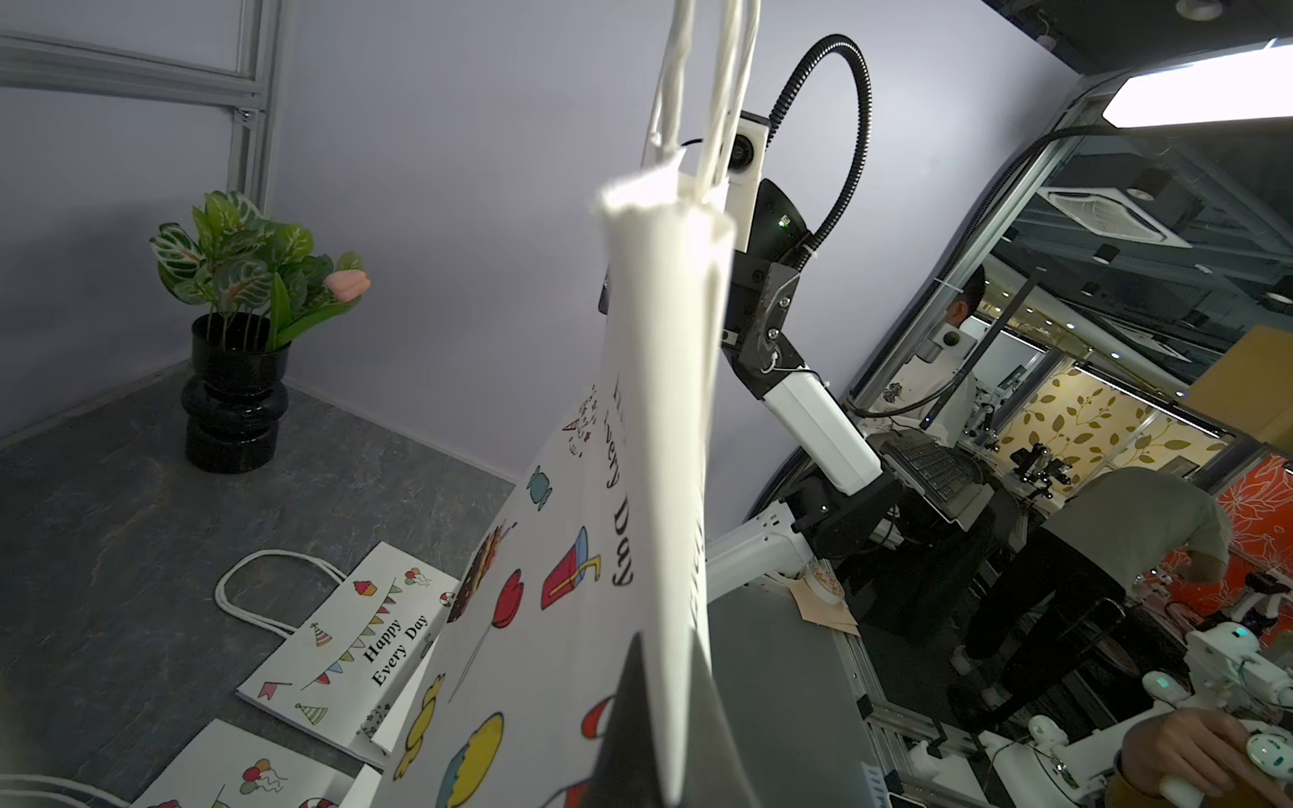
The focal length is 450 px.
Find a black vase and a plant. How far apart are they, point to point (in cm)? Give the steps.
Black vase: at (236, 394), depth ≈ 55.5 cm
Plant: at (249, 271), depth ≈ 52.5 cm
Gap across the image ≈ 14.0 cm
Depth gap = 55.5 - 52.5 = 3.0 cm
Straight-line distance = √(gap across the image² + depth gap²) = √(14.0² + 3.0²) = 14.3 cm
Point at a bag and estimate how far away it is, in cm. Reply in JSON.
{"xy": [329, 683], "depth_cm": 47.1}
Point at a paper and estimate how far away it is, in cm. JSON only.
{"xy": [231, 769], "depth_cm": 38.8}
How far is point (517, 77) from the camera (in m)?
0.63
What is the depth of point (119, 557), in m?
0.47
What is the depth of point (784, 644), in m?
0.84
